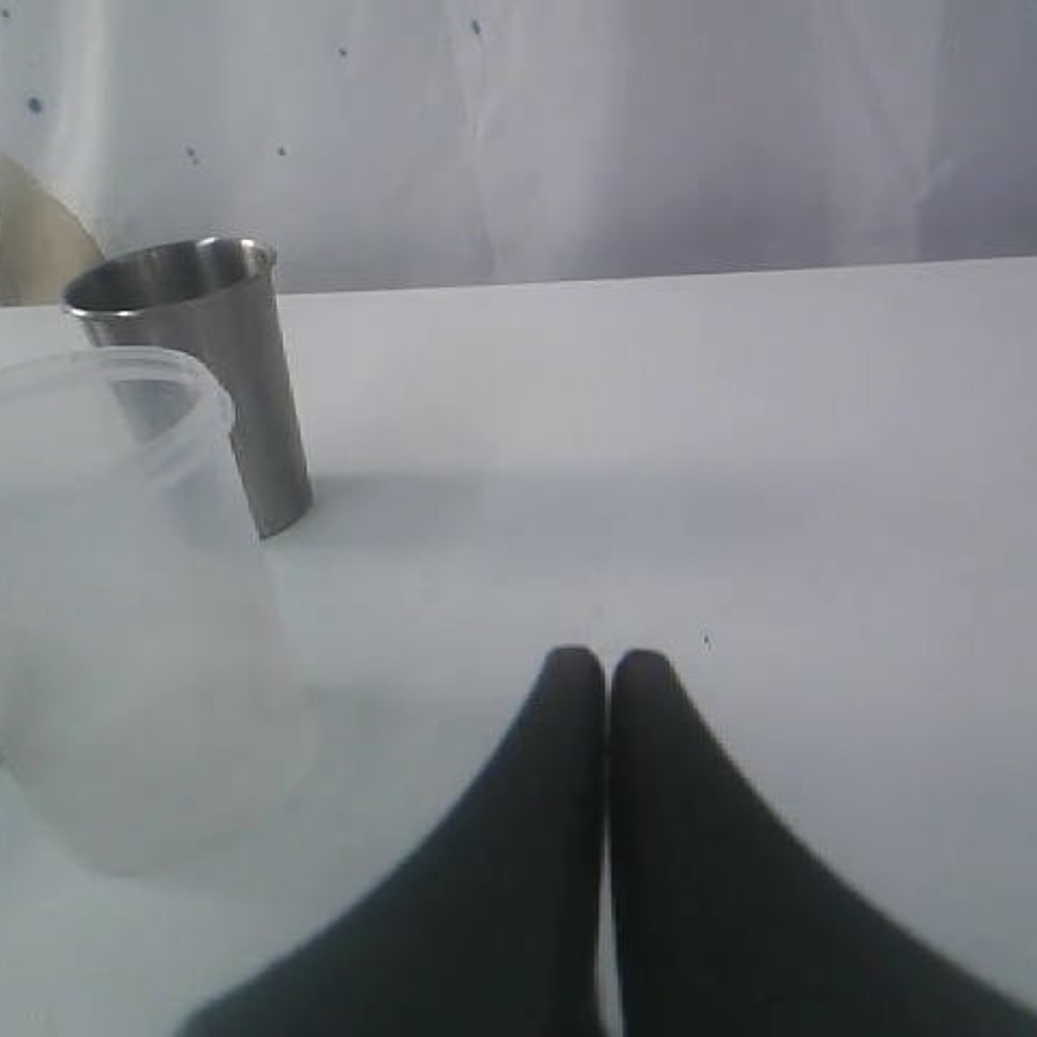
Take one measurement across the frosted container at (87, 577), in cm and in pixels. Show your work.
True size ≈ 14.8 cm
Edges: (36, 364), (159, 863)
Size in pixels = sqrt((159 - 36)^2 + (863 - 364)^2) = 514 px
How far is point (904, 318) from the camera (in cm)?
62.7
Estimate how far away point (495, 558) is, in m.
0.447
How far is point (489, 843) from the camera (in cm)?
7.8
